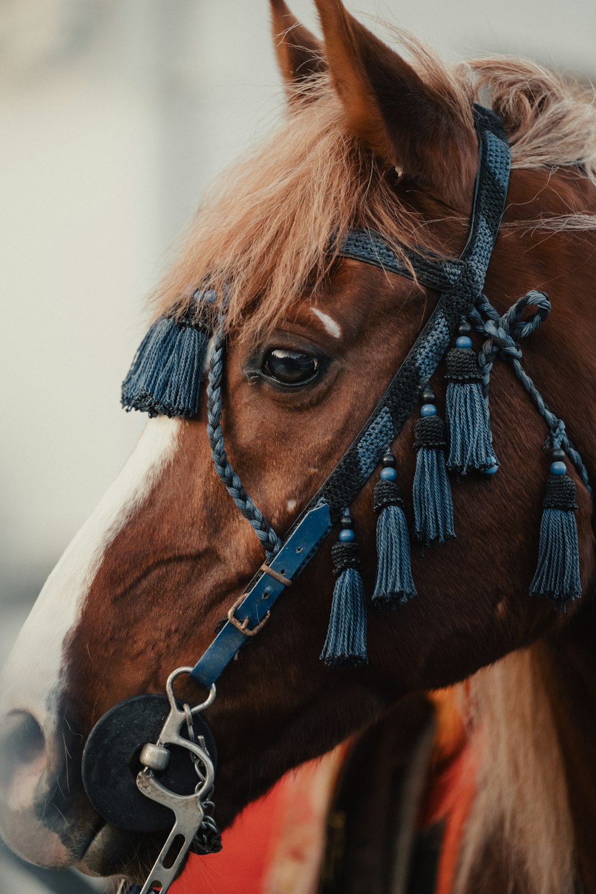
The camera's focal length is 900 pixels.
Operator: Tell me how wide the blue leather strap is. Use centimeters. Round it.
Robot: Approximately 2 centimeters.
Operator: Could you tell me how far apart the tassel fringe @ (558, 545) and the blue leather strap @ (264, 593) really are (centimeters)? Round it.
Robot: Roughly 21 centimeters in a straight line.
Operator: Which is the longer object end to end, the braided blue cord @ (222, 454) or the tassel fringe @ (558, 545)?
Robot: bigger is the braided blue cord
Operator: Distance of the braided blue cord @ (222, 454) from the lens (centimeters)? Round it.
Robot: Somewhere near 62 centimeters.
